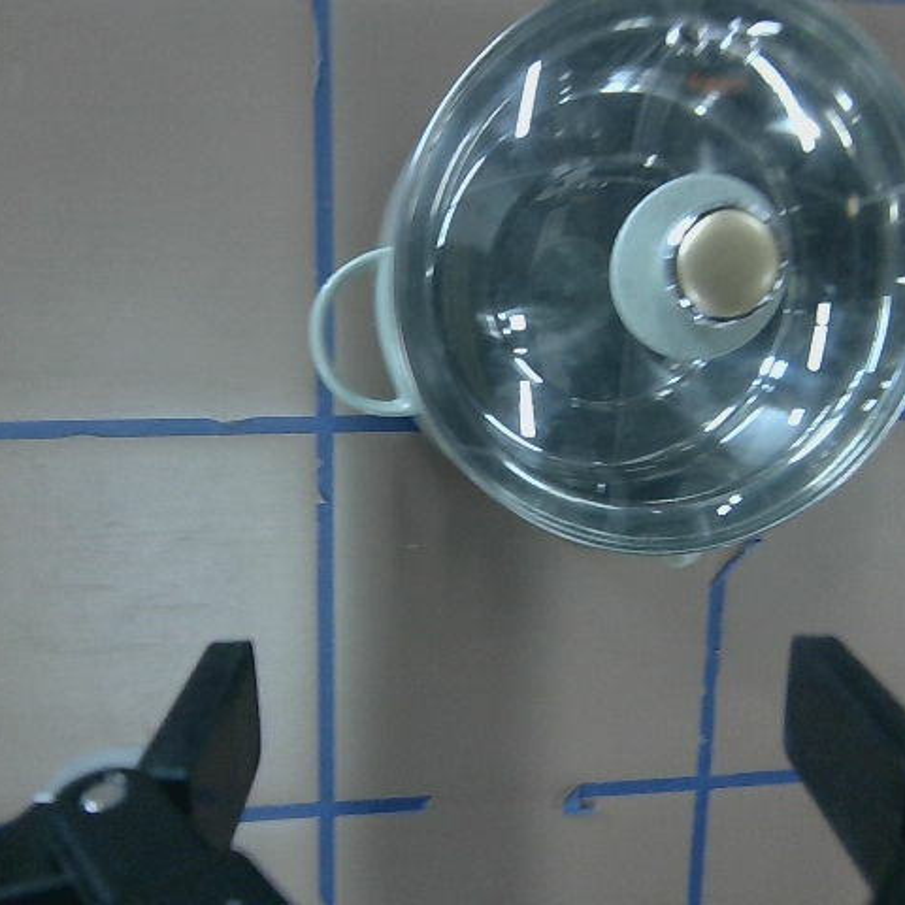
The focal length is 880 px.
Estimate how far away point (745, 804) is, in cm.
57.2
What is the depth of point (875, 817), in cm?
11.3
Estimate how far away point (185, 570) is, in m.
0.504
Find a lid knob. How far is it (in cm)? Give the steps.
Pixel: (728, 264)
Edges: (689, 301), (764, 226)
Span in pixels = sqrt((764 - 689)**2 + (301 - 226)**2) = 106 px
Real span ~ 3.6 cm
Distance from the camera = focal length * real span / span in pixels = 880 * 3.6 / 106 = 29.9 cm
